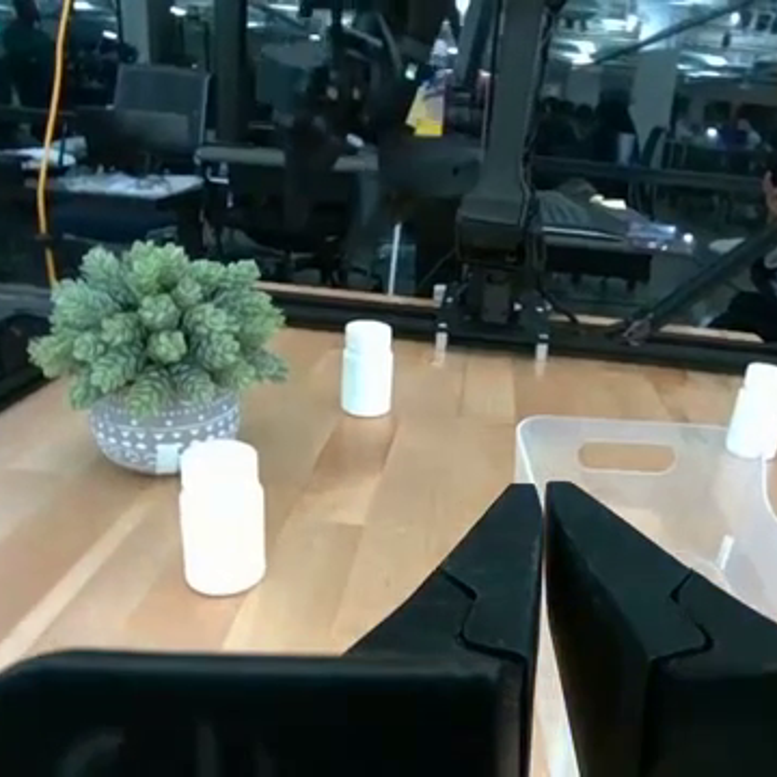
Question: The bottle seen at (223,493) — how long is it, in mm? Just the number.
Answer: 80

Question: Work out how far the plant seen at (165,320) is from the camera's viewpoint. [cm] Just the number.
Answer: 40.9

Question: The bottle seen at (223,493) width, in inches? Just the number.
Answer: 1.6

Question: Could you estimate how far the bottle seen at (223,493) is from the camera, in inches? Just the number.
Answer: 13.5

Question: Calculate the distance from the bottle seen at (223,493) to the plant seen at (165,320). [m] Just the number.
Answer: 0.127

